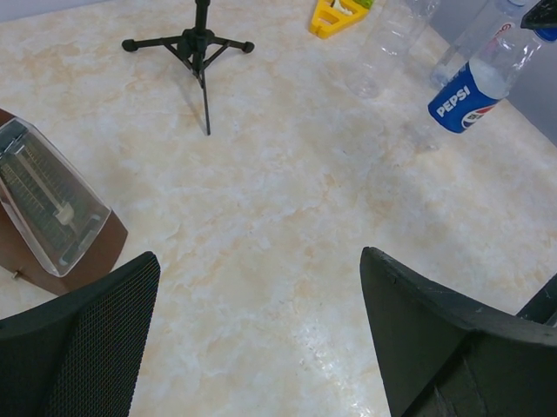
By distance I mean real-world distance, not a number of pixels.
how far is it the spot at (197,76) to the spot at (109,365)
=> I get 19.2 inches.
Work out how far the spot at (411,88) is from the camera's viewpoint.
=> Estimated at 25.6 inches.
Let me check the distance from the spot at (411,88) to the spot at (141,285).
=> Roughly 25.0 inches.
What's farther from the viewpoint: the spot at (184,233) or the spot at (109,365)?
=> The spot at (184,233) is further.
Depth estimate for the spot at (141,285), please.
=> Around 4.8 inches.
How much is the distance from the spot at (2,179) to the spot at (297,269)?
=> Roughly 12.1 inches in a straight line.
